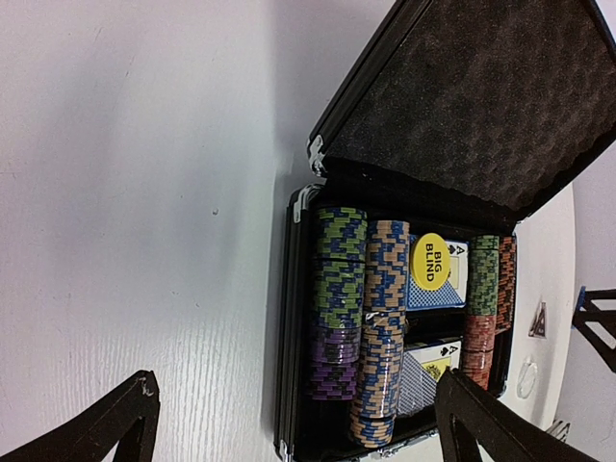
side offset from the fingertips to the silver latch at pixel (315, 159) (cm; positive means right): 1
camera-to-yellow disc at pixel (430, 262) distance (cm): 27
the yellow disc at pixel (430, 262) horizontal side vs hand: right
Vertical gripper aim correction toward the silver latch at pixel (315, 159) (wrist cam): up
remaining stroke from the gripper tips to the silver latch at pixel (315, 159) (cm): 14
